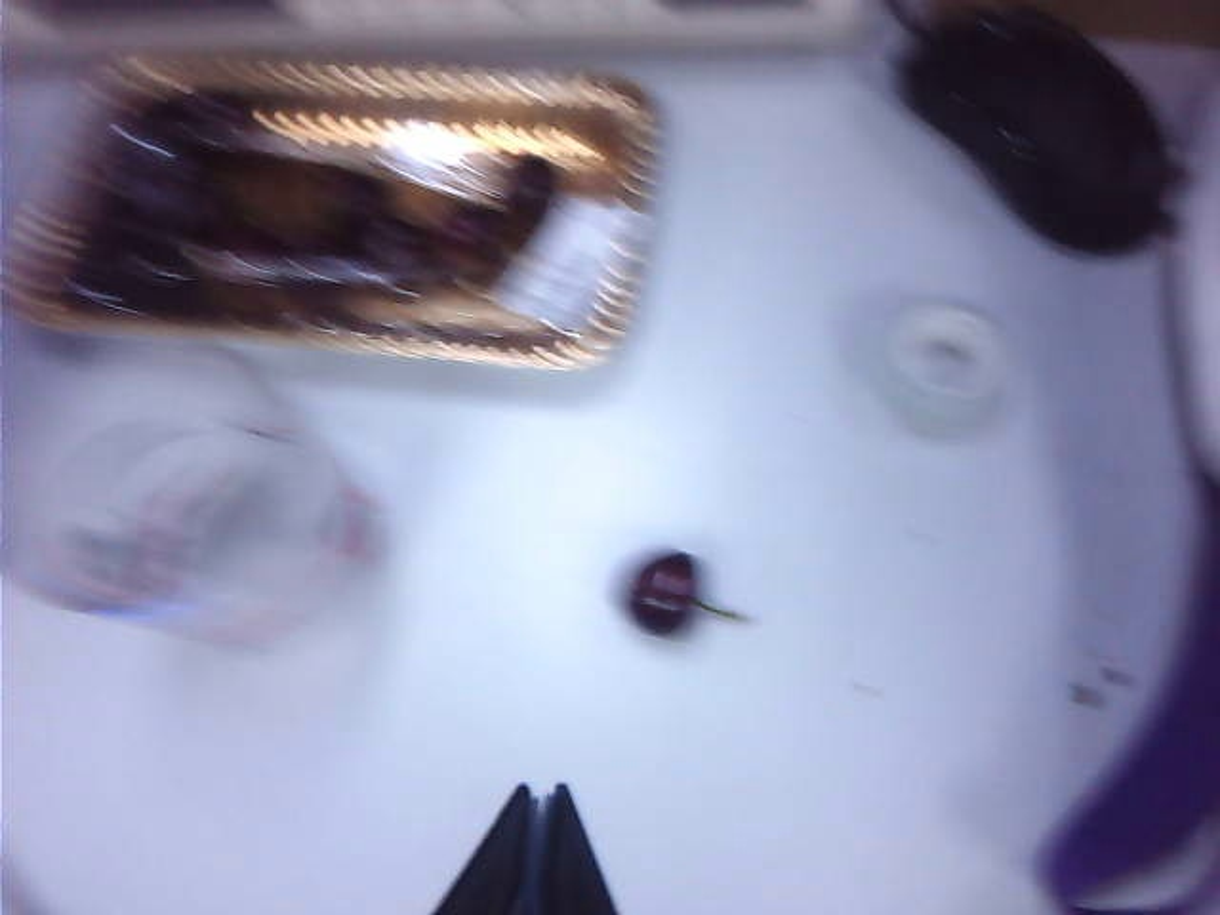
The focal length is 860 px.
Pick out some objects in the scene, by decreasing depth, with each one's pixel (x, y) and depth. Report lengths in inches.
dark purple object: [197, 119], 14.2 in
gold tray: [599, 132], 14.1 in
dark purple object: [157, 187], 13.6 in
dark purple object: [397, 246], 13.2 in
dark purple object: [532, 182], 13.1 in
dark purple object: [473, 229], 13.0 in
black computer mouse: [1074, 147], 12.7 in
clear plastic container: [174, 488], 12.6 in
white tape roll: [942, 372], 12.3 in
dark red cherry: [664, 595], 11.0 in
dark purple object: [1165, 790], 10.5 in

